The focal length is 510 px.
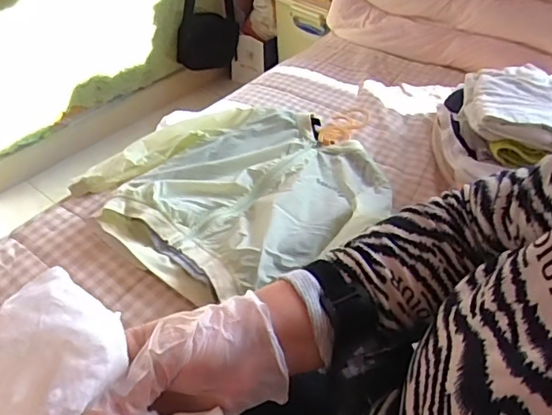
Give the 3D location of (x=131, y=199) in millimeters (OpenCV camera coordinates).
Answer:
(-211, -12, 739)

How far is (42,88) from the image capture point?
1770 mm

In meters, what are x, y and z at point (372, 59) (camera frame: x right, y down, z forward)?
(0.221, -0.341, 1.164)

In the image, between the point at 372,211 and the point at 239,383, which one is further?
the point at 372,211

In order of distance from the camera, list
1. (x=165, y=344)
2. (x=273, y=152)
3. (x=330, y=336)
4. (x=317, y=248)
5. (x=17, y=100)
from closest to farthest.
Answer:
(x=165, y=344), (x=330, y=336), (x=317, y=248), (x=273, y=152), (x=17, y=100)

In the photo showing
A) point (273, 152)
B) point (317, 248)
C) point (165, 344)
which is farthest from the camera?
point (273, 152)

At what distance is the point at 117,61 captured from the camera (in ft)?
6.042

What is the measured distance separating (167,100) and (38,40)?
485 mm

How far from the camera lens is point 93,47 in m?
1.784

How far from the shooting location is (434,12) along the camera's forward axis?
1144mm

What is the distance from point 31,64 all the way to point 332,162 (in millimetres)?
1311

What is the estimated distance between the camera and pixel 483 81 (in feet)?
2.767

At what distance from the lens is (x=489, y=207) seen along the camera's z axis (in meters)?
0.375

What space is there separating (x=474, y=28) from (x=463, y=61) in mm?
70

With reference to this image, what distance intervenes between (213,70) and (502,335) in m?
1.890

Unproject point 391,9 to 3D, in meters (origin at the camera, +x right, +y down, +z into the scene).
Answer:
(0.274, -0.470, 1.206)

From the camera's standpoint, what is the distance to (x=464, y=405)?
0.257m

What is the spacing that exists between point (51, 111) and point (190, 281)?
1.410 m

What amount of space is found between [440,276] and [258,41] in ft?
5.932

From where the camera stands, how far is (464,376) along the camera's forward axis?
0.870 ft

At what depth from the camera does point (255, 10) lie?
1.963 metres

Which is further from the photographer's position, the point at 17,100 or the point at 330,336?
the point at 17,100
